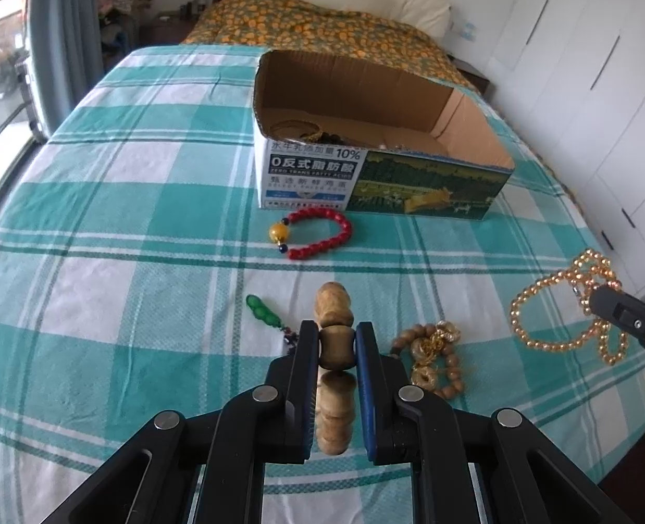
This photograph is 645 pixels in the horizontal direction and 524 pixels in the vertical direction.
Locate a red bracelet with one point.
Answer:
(319,232)

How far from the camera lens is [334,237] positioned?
0.953ft

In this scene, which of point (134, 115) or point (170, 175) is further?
point (134, 115)

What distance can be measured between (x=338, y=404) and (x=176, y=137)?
360mm

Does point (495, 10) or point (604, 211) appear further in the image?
point (495, 10)

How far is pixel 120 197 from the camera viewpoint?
27.3 cm

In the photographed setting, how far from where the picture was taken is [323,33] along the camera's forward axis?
159.0 cm

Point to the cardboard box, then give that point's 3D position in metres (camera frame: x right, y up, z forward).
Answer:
[378, 189], at (0.054, 0.070, 0.301)

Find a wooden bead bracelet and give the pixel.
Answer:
(334,363)

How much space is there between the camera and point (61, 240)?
22.8 cm

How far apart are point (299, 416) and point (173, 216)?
0.831 ft

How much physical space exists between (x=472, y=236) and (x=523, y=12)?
2867 mm

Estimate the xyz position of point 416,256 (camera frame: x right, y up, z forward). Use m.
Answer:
(0.093, 0.005, 0.309)

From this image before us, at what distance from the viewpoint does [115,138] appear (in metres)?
0.322

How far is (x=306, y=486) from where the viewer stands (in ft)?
0.558

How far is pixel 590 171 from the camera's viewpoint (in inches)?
57.84

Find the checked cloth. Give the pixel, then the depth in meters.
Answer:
(129, 217), 0.262 meters

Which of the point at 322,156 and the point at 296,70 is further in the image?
the point at 296,70

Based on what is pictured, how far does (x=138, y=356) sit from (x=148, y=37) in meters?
2.414

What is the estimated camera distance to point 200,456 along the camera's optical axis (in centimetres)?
6.6

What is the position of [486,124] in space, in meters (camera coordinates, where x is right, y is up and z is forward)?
(0.218, 0.182, 0.362)
